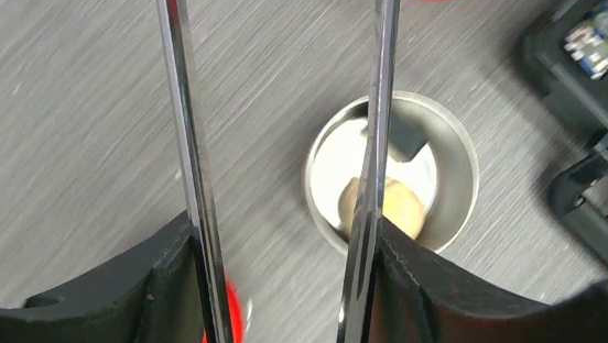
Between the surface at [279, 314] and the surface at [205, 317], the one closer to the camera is the surface at [205, 317].
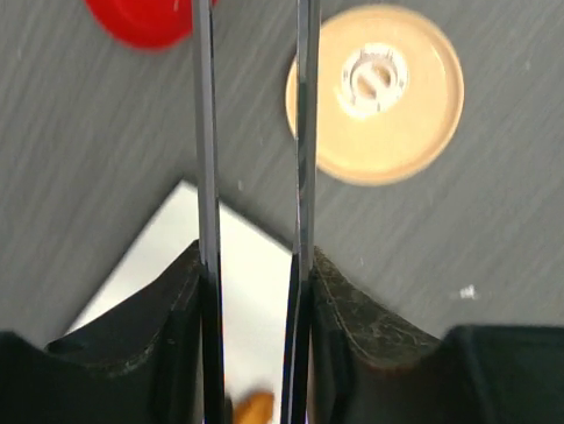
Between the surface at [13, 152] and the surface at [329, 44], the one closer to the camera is the surface at [329, 44].
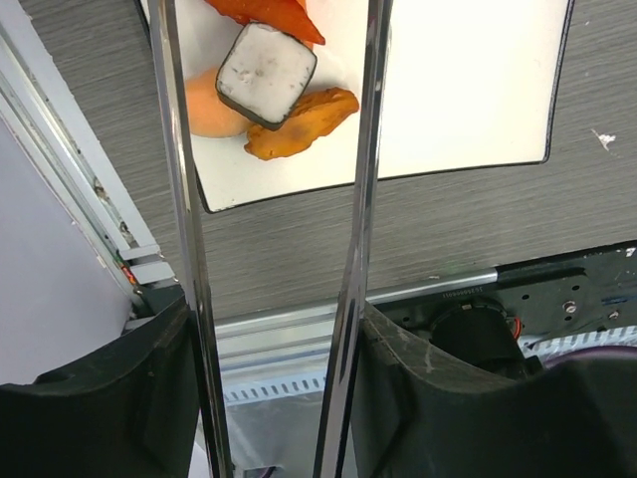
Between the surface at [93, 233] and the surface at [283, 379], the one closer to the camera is the surface at [93, 233].
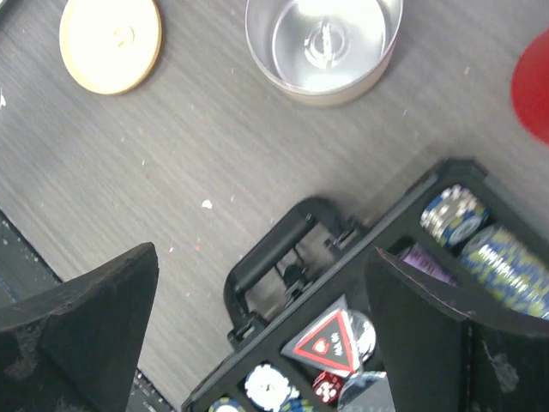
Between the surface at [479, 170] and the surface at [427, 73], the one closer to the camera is the surface at [479, 170].
